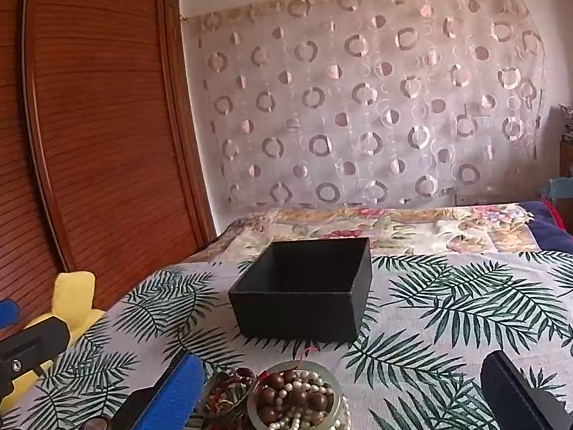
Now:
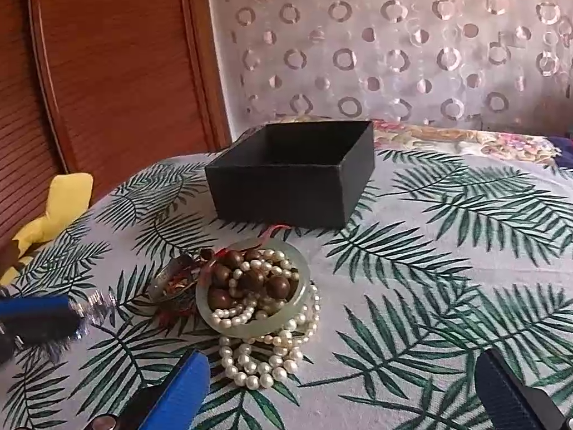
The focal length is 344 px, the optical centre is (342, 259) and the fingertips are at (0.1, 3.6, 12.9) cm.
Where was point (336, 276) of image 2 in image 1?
[357, 385]
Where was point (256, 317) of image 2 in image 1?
[302, 427]
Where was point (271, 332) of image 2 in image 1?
out of view
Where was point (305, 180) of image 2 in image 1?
[321, 304]
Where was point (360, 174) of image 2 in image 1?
[363, 289]
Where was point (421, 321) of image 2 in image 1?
[432, 414]
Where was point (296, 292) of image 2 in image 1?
[333, 404]
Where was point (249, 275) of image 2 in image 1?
[293, 394]
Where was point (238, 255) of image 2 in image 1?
[279, 376]
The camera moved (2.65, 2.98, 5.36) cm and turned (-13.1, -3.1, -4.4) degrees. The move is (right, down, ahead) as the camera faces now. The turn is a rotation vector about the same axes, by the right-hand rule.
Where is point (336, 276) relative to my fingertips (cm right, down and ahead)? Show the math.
Match in image 1: (357, 385)
Lens distortion: small
With the camera's turn undone = (357, 385) rotated by (13.1, 3.1, 4.4) degrees = (368, 303)
Shift in x = 368 - 336 = 32 px
Pixels from centre = 368 - 342 = 26 px
Depth = (focal length * move right - pixels from centre * move ahead) / shift = (344 * 2.65 - 26 * 5.36) / 32 = (911.6 - 139.36) / 32 = 772.24 / 32 = 24.1 cm
Right of the camera = (x - centre x) * depth / focal length = (336 - 342) * 24.1 / 344 = -0.4 cm
Down from the camera = (y - centre y) * depth / focal length = (276 - 259) * 24.1 / 344 = 1.2 cm
Offset = (right, down, depth) - fingertips = (-0.4, 1.2, 24.1) - (0.1, 3.6, 12.9) = (-0.5, -2.4, 11.2) cm
Between the fingers? no
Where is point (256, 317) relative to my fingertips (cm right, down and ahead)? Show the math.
Match in image 1: (302, 427)
Lens distortion: large, but it has little effect on this depth
With the camera's turn undone = (302, 427) rotated by (13.1, 3.1, 4.4) degrees = (314, 335)
Shift in x = 314 - 256 = 58 px
Pixels from centre = 314 - 342 = -28 px
Depth = (focal length * move right - pixels from centre * move ahead) / shift = (344 * 2.65 - (-28) * 5.36) / 58 = (911.6 - (-150.08)) / 58 = 1061.68 / 58 = 18.3 cm
Right of the camera: about -4.7 cm
Down from the camera: about 3.2 cm
Offset = (right, down, depth) - fingertips = (-4.7, 3.2, 18.3) - (0.1, 3.6, 12.9) = (-4.8, -0.4, 5.4) cm
Between the fingers? no
